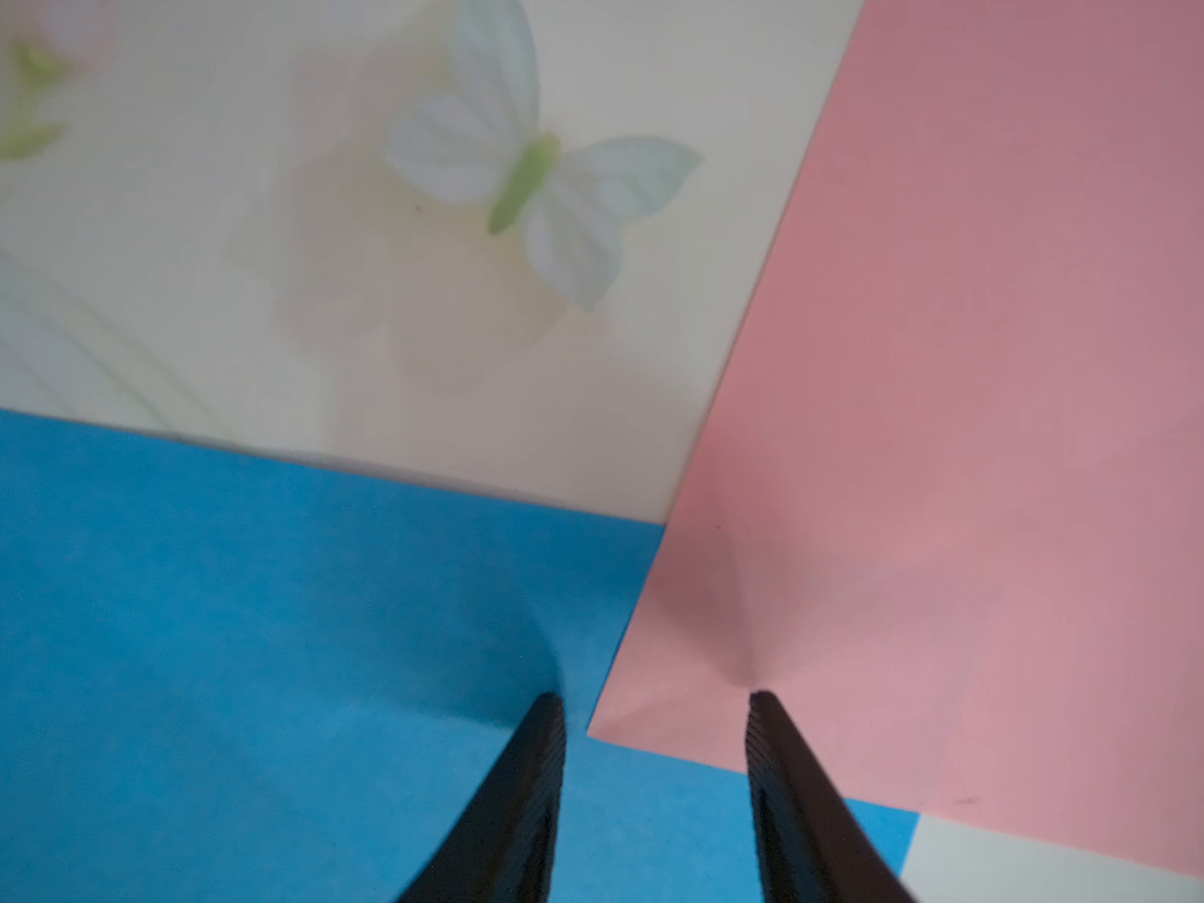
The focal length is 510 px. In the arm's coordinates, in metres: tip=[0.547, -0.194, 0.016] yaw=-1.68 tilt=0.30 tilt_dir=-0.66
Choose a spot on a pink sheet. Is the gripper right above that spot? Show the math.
Pink sheet: at (1035, 524)
Going straight down, the gripper lands at: (657, 693)
Offset right in the image ≈ 0.082 m
Offset up in the image ≈ 0.029 m
Image right, in the arm's axes = (cos(yaw), sin(yaw)) = (cos(-1.68), sin(-1.68)) = (-0.109, -0.994)
Image up, in the arm's axes = (-sin(yaw), cos(yaw)) = (0.994, -0.109)
Move = offset right × image right + offset up × image up = 0.082 × (-0.109, -0.994) + 0.029 × (0.994, -0.109) = (0.020, -0.085) m
Target = tip + move = (0.547, -0.194) + (0.020, -0.085) = (0.567, -0.279) m
Distance to move = √(0.020² + (-0.085)²) = 0.087 m
Lined up (within 0.02 m)? 0.087 ≥ 0.02, so no
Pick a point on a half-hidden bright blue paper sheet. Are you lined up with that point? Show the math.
Half-hidden bright blue paper sheet: at (258, 650)
Going straight down, the gripper lands at: (657, 693)
Offset right in the image ≈ -0.070 m
Offset up in the image ≈ 0.017 m
Image right, in the arm's axes = (cos(yaw), sin(yaw)) = (cos(-1.68), sin(-1.68)) = (-0.109, -0.994)
Image up, in the arm's axes = (-sin(yaw), cos(yaw)) = (0.994, -0.109)
Move = offset right × image right + offset up × image up = -0.070 × (-0.109, -0.994) + 0.017 × (0.994, -0.109) = (0.025, 0.068) m
Target = tip + move = (0.547, -0.194) + (0.025, 0.068) = (0.572, -0.126) m
Distance to move = √(0.025² + 0.068²) = 0.072 m
Lined up (within 0.02 m)? 0.072 ≥ 0.02, so no
